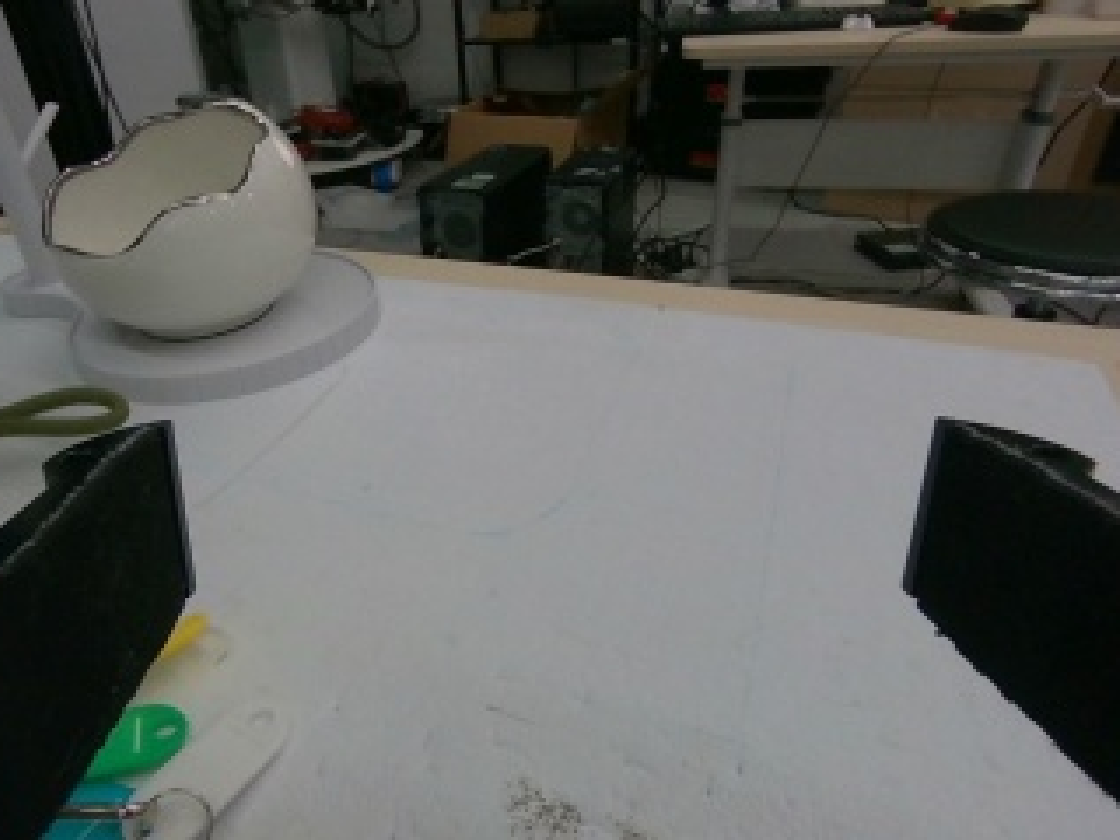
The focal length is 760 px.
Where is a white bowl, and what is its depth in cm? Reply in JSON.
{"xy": [180, 222], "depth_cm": 33.1}
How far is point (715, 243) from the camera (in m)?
1.775
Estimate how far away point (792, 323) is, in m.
0.385
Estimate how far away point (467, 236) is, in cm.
168.3
